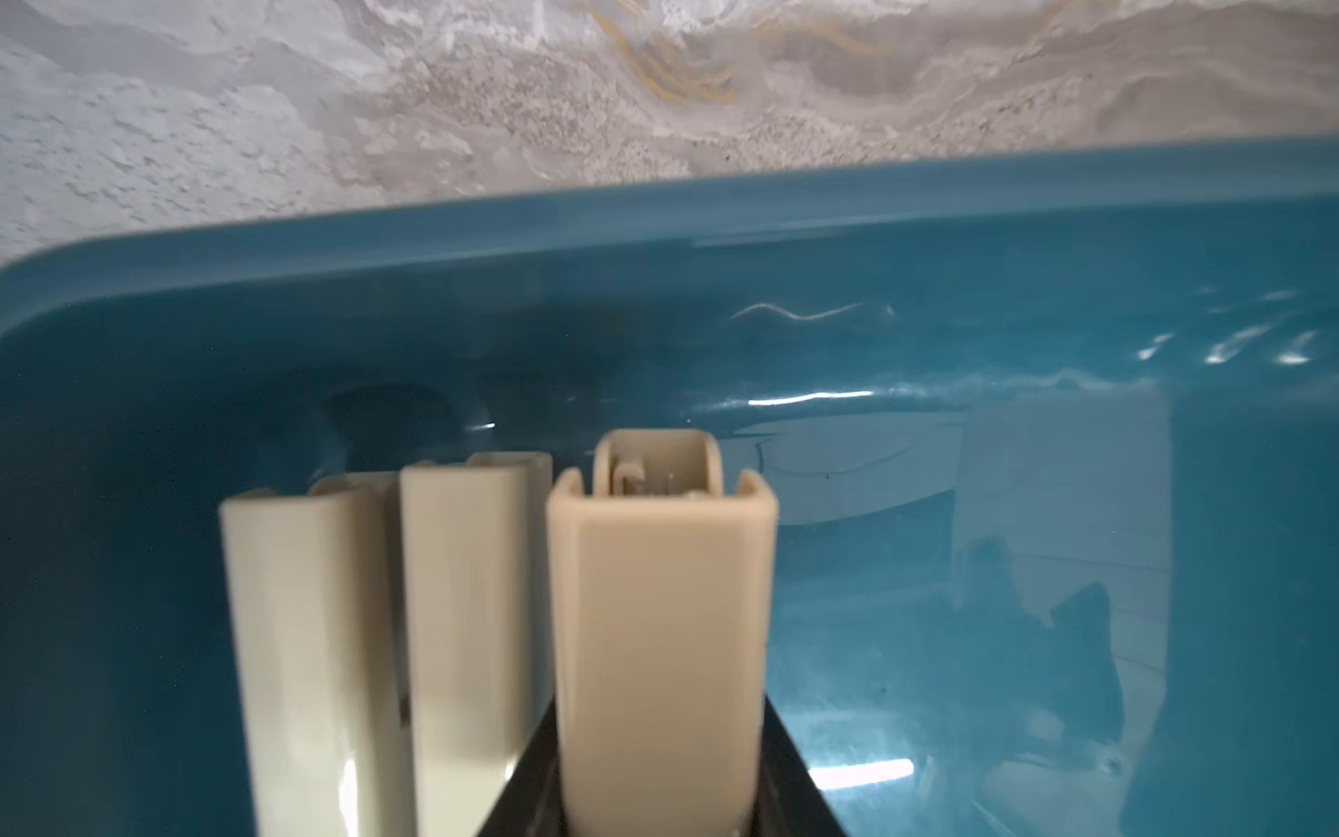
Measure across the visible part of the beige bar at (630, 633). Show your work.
Physical size ≈ 2.8 cm
Endpoints: (554, 633), (766, 633)
Size in the image = 766 - 554 = 212 px
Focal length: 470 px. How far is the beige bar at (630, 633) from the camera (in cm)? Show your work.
Depth = focal length * physical size / size in the image = 470 * 2.8 / 212 = 6.2 cm
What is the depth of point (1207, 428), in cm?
11.3
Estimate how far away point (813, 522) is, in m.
0.12
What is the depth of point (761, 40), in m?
0.12
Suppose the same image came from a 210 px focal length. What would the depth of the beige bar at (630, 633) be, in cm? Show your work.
Depth = focal length * physical size / size in the image = 210 * 2.8 / 212 = 2.8 cm
